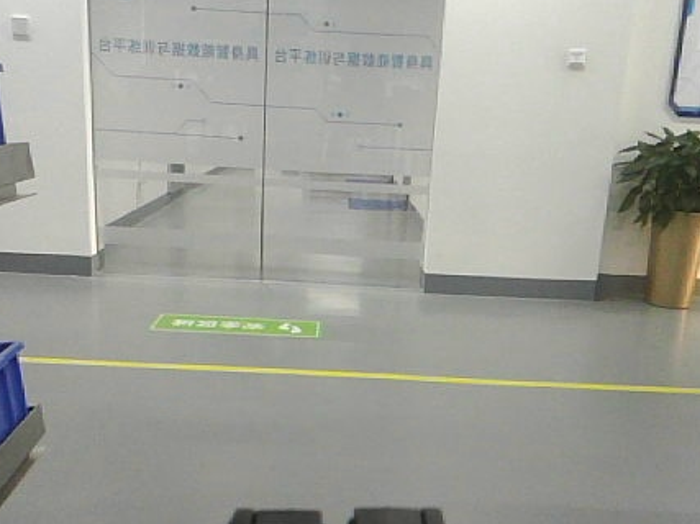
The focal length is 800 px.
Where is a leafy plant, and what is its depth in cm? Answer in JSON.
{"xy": [689, 171], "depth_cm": 403.7}
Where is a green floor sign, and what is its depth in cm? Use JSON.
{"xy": [204, 325], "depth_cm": 360.5}
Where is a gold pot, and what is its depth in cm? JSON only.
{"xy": [677, 244], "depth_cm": 427.7}
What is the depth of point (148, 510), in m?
2.001
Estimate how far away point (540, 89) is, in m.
4.153
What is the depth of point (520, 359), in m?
3.339
